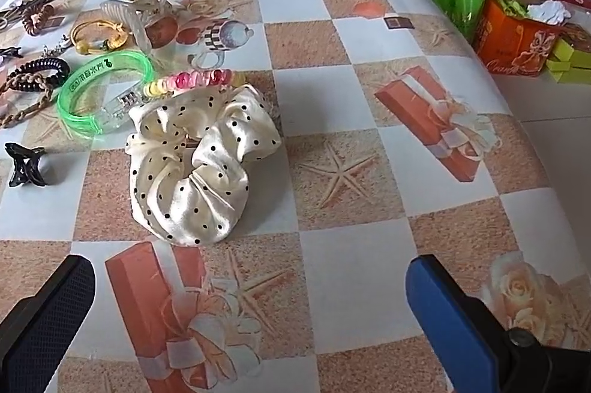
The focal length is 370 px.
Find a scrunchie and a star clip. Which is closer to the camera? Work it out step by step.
Scrunchie: pixel (190, 193), depth ~ 18.6 cm
Star clip: pixel (26, 157), depth ~ 20.8 cm
Depths: 18.6 < 20.8
Answer: scrunchie
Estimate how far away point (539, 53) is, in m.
1.05
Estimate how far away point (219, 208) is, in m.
0.18
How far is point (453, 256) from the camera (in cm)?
17.4
